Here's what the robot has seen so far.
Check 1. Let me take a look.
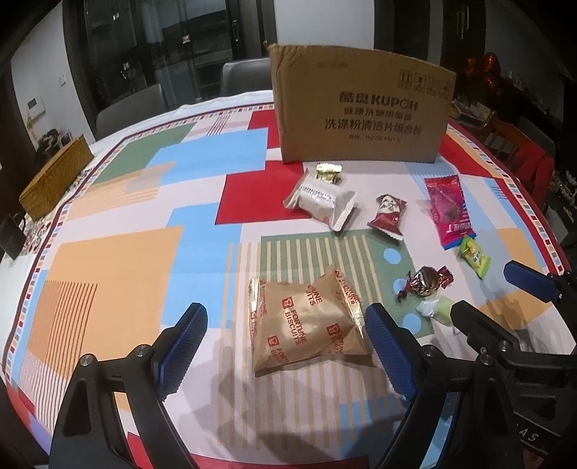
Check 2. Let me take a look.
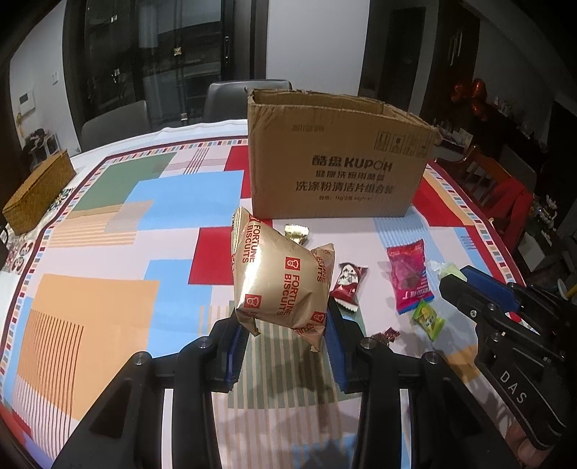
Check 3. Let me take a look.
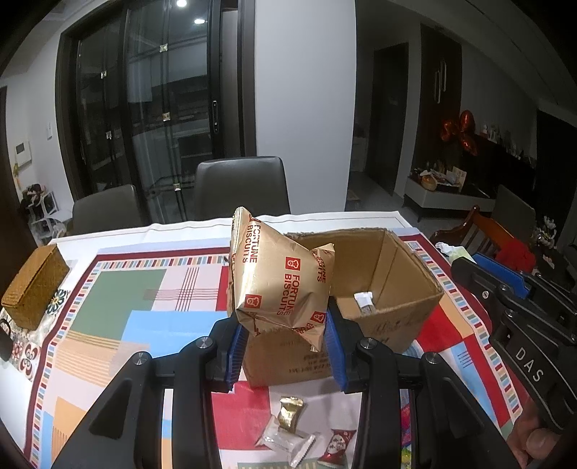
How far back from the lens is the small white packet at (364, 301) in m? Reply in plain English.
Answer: The picture puts the small white packet at (364, 301) at a depth of 0.360 m.
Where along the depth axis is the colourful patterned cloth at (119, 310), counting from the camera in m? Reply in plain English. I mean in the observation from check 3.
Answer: Looking through the camera, the colourful patterned cloth at (119, 310) is about 0.351 m away.
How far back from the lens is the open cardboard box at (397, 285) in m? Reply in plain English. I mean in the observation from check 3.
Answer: The open cardboard box at (397, 285) has a depth from the camera of 0.301 m.
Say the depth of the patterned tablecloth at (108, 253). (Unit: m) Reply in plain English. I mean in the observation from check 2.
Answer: The patterned tablecloth at (108, 253) lies at roughly 0.244 m from the camera.
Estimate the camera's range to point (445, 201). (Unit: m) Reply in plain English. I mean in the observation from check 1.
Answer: From where the picture was taken, point (445, 201) is about 0.182 m away.
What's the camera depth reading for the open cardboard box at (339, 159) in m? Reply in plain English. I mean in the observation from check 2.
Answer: The estimated depth of the open cardboard box at (339, 159) from the camera is 0.231 m.
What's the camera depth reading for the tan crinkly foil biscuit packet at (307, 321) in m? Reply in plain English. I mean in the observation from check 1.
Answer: The tan crinkly foil biscuit packet at (307, 321) has a depth from the camera of 0.119 m.
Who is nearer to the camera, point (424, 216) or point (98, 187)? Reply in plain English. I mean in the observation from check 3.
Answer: Looking at point (424, 216) and point (98, 187), the camera sits closer to point (98, 187).
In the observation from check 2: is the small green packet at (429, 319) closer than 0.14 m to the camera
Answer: No
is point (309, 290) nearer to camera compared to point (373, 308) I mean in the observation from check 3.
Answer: Yes
